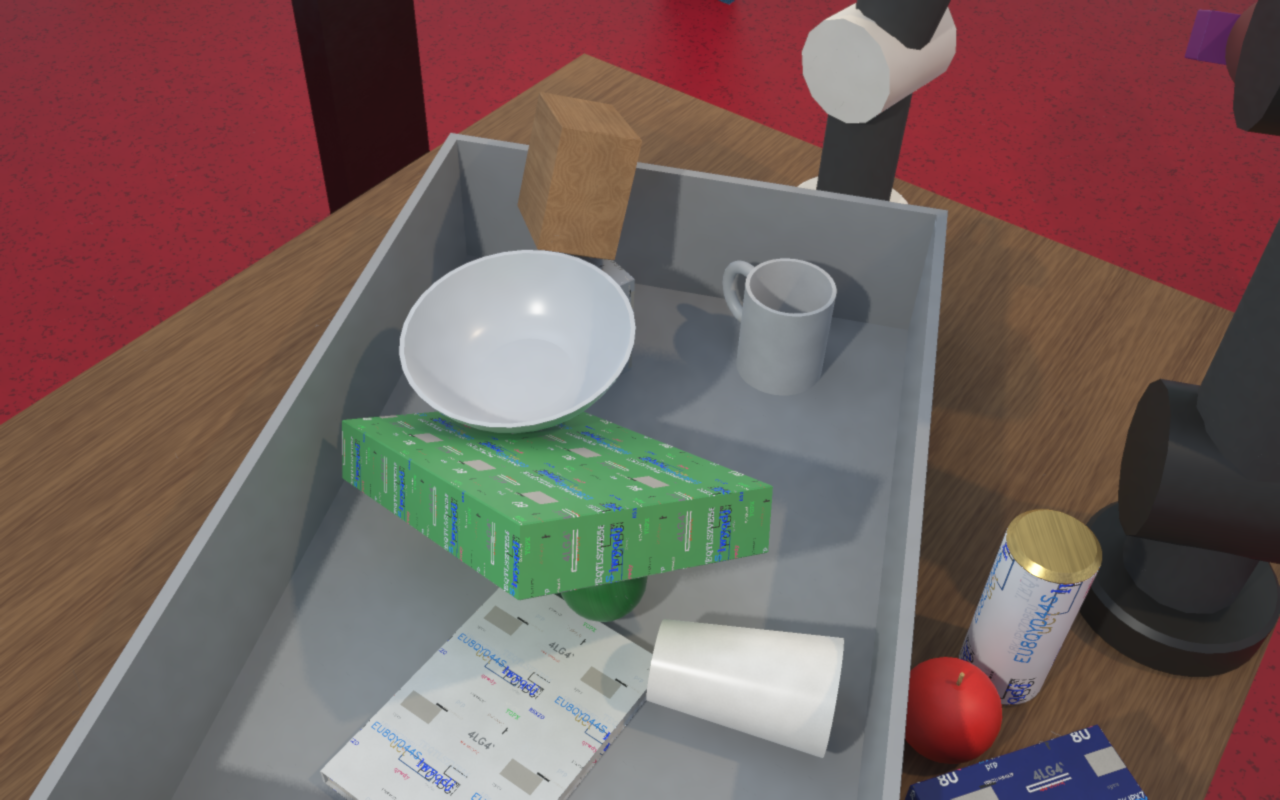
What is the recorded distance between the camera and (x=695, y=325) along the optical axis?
3.283 ft

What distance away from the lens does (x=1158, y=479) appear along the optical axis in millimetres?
698

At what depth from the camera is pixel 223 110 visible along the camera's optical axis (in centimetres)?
259.1

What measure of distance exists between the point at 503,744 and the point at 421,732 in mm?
49

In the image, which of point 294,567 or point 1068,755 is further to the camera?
point 294,567

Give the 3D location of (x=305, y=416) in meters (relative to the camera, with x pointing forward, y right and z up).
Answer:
(0.782, -0.216, -0.011)

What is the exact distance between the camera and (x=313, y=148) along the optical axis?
2499 mm

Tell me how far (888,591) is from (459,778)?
0.281m

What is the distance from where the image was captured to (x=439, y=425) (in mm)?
793

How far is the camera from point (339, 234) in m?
1.078

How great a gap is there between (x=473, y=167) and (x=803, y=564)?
1.392 ft

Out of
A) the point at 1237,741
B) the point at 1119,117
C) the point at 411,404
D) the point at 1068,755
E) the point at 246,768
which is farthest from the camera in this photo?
the point at 1119,117

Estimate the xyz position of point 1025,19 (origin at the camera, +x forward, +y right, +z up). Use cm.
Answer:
(299.5, 95.4, 94.2)

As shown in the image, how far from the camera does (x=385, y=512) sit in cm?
84.9

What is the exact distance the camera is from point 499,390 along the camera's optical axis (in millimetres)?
820

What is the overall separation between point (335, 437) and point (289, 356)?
0.155 m

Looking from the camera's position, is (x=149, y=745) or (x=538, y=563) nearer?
(x=538, y=563)
